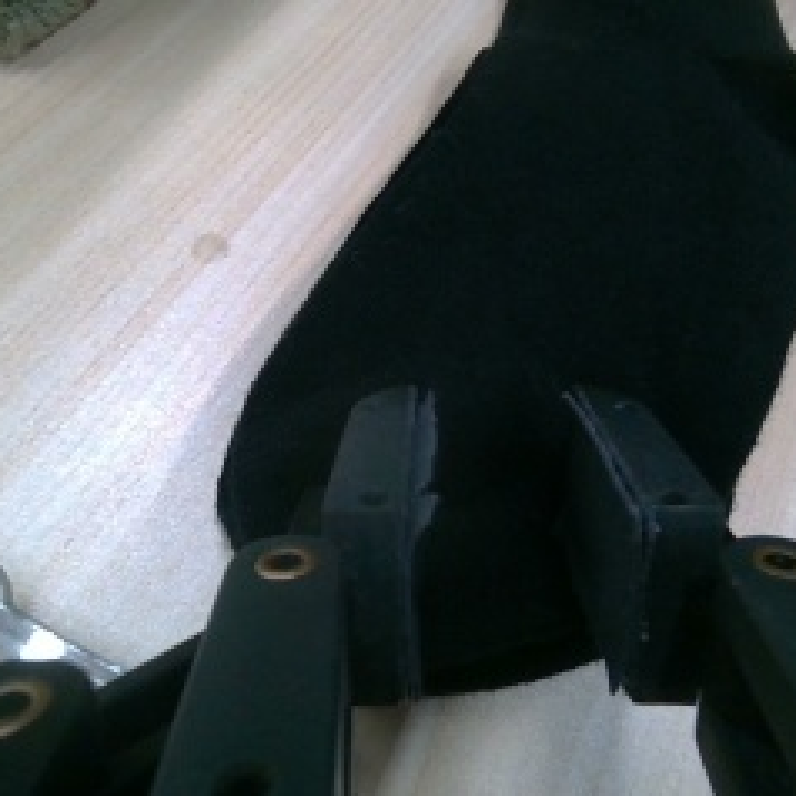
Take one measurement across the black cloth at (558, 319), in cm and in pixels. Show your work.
True size ≈ 7.9 cm
Edges: (382, 195), (748, 453)
Size in pixels = √((748 - 382)² + (453 - 195)²) = 448 px
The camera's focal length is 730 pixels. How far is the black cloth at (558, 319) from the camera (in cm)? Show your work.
Depth = focal length × true size / size in pixels = 730 × 7.9 / 448 = 12.9 cm
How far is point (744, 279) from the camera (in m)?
0.145
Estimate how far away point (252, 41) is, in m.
0.152
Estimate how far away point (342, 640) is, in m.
0.060
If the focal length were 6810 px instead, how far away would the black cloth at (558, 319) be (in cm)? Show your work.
Depth = focal length × true size / size in pixels = 6810 × 7.9 / 448 = 120.1 cm
